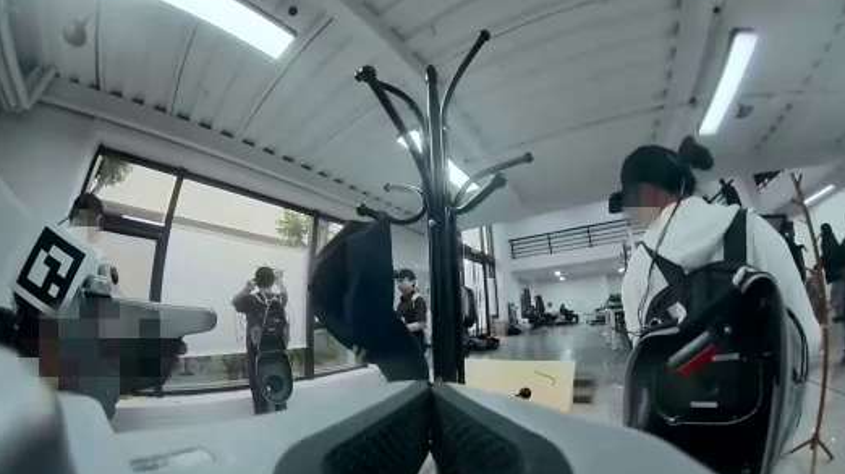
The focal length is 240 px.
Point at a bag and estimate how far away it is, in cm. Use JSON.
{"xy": [358, 300], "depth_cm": 30.2}
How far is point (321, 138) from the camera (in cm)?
214.3
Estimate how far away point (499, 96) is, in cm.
176.7
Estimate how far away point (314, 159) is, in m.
2.464
